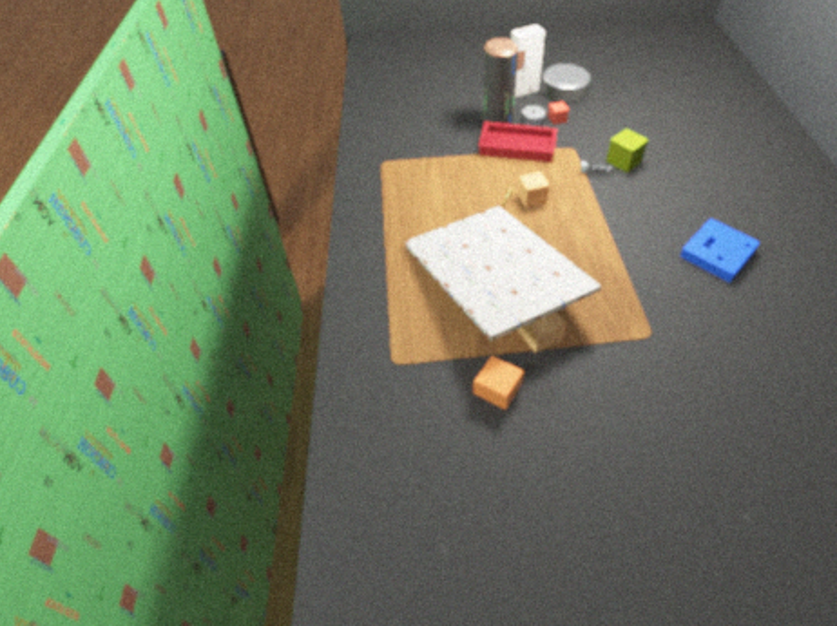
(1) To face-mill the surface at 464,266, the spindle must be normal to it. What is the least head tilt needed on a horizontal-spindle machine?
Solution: 79 degrees
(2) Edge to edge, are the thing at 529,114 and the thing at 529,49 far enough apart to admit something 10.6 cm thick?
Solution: no
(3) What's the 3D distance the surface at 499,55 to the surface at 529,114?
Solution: 12.6 cm
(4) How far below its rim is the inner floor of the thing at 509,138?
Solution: 1.3 cm
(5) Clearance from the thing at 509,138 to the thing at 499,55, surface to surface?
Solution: 1.5 cm
